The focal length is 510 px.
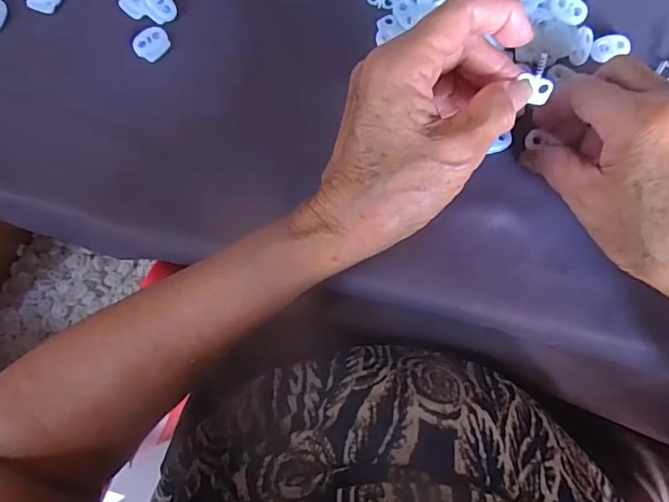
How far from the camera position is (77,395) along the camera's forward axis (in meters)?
0.242

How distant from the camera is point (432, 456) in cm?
26.0

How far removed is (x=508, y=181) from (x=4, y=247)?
2.541 ft

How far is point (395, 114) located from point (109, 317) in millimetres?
169

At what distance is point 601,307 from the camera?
28.7cm

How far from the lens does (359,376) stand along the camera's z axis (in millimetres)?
309

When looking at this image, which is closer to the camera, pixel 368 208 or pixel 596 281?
pixel 368 208

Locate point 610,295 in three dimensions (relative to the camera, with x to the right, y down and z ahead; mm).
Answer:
(154, 25, 285)

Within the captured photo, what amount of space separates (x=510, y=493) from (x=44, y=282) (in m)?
0.729

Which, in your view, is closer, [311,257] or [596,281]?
[311,257]

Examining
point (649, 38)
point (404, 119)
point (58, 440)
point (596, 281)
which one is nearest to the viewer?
point (404, 119)

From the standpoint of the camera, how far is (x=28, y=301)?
744 mm

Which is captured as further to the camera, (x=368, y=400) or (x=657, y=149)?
(x=368, y=400)

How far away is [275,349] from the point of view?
0.337 m

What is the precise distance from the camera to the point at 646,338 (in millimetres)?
284

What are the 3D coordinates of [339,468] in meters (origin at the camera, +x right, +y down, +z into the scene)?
(0.002, 0.112, 0.258)

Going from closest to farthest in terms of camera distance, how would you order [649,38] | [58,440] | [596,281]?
[58,440]
[596,281]
[649,38]

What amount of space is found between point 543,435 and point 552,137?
6.84 inches

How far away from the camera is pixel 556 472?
0.894 ft

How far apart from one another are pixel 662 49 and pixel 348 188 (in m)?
0.237

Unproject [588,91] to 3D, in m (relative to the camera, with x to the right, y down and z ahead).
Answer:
(0.126, -0.079, 0.255)

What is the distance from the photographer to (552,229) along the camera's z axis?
0.297m

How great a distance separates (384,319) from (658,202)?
0.178m
